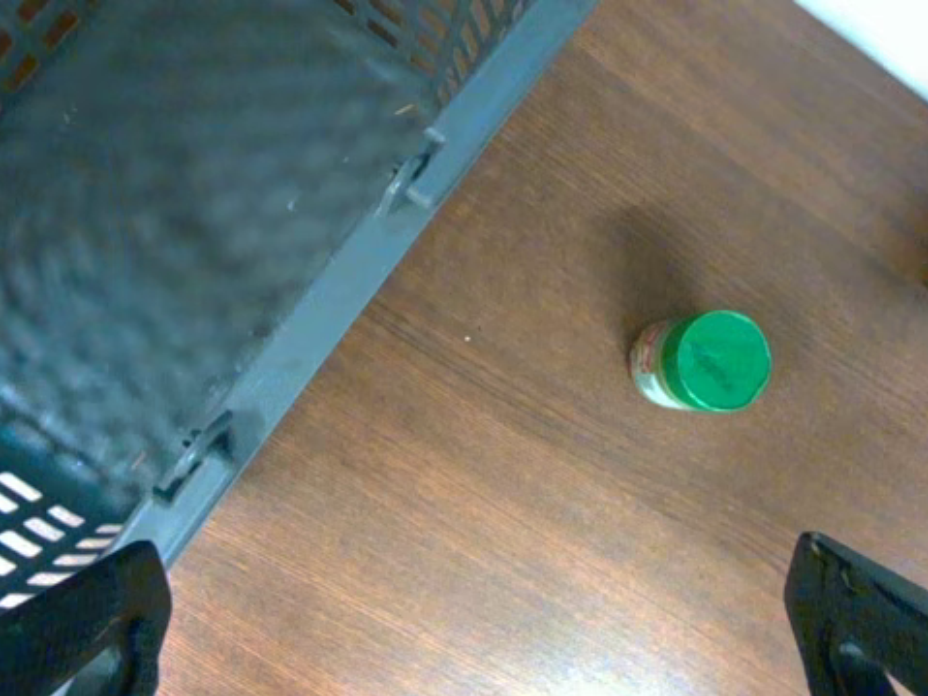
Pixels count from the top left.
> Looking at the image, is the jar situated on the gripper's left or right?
right
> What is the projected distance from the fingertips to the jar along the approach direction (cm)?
29cm
